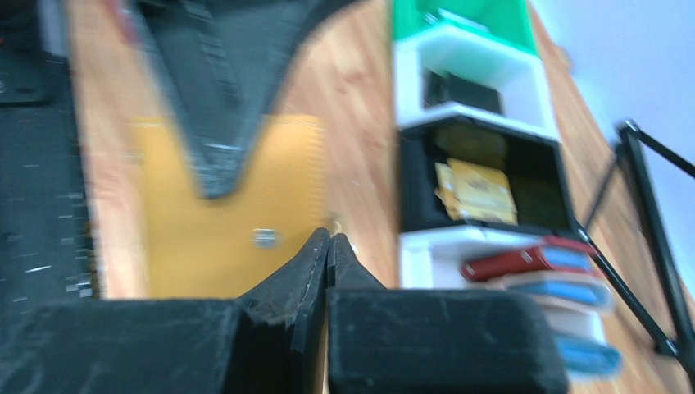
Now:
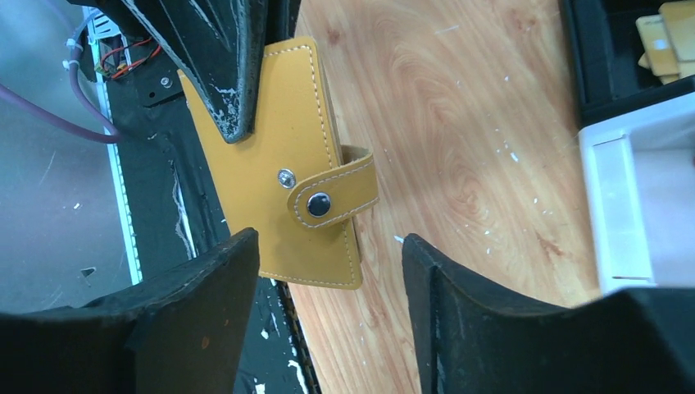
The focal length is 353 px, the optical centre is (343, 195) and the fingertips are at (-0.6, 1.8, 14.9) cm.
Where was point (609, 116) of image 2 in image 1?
[418, 228]
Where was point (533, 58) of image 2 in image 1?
[375, 172]
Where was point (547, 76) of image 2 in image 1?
[382, 188]
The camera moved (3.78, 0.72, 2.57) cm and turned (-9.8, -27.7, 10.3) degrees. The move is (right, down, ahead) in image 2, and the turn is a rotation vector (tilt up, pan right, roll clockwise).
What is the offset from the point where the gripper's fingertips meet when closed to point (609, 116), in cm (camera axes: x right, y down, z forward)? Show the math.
Same point in image 1: (418, 228)
Lens distortion: small, but the parallax is too slight for a reliable depth
Depth ≈ 23.4 cm
Right of the camera ≈ 17.9 cm
Down from the camera ≈ -5.3 cm
From the fingertips = (right, down, depth) − fingertips = (17.9, -5.3, 23.4) − (-0.6, 1.8, 14.9) = (18.5, -7.1, 8.5) cm
Between the fingers? no
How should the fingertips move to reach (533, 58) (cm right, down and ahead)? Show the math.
Same point in image 1: (375, 172)
Lens distortion: small, but the parallax is too slight for a reliable depth
Depth ≈ 29.8 cm
Right of the camera ≈ 16.2 cm
Down from the camera ≈ -11.6 cm
From the fingertips = (right, down, depth) − fingertips = (16.2, -11.6, 29.8) − (-0.6, 1.8, 14.9) = (16.8, -13.4, 14.9) cm
Between the fingers? no
